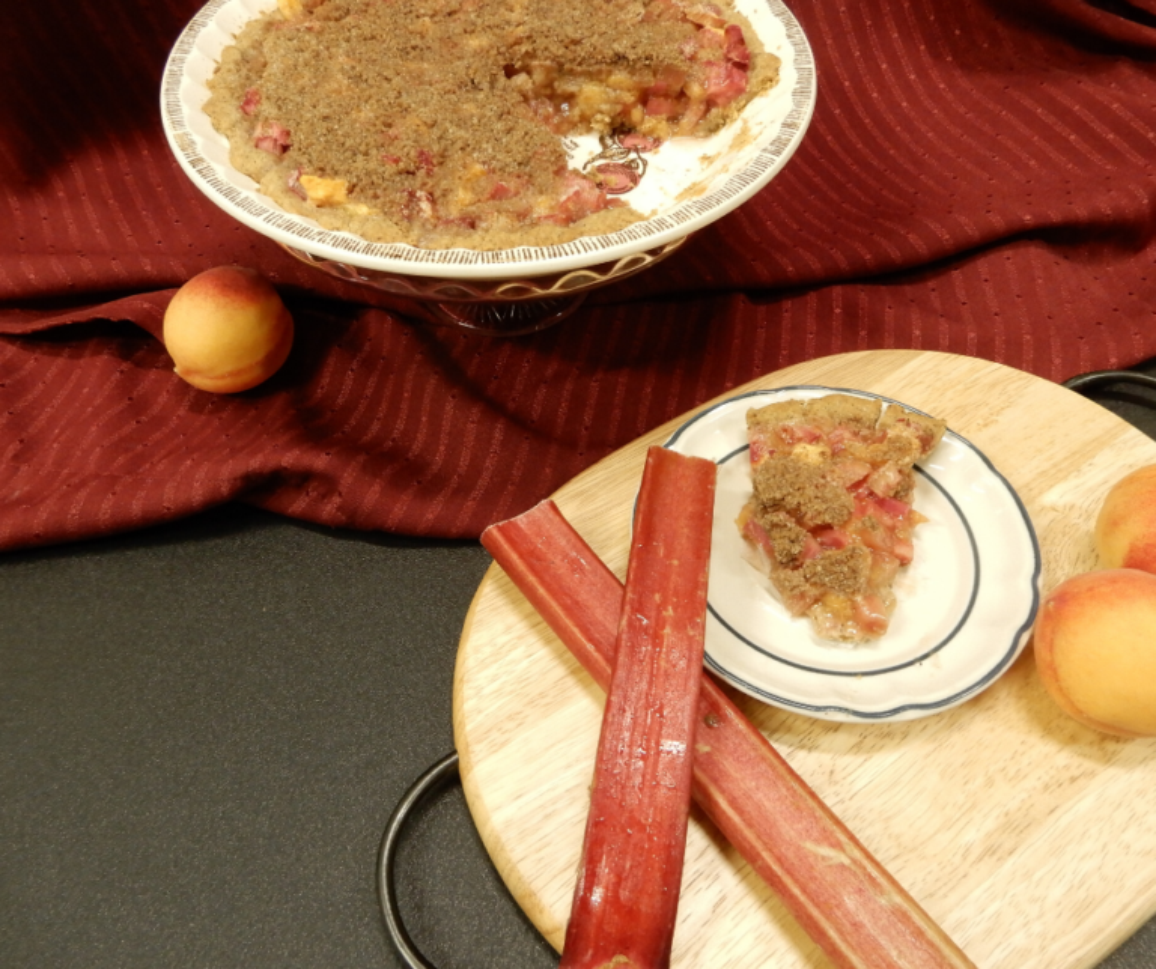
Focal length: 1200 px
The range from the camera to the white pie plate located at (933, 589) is 48cm.
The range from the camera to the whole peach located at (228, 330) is 59cm.
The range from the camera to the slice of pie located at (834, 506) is 47cm.
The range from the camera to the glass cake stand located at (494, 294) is 51cm.
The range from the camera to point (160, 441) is 61cm.
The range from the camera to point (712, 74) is 59cm.
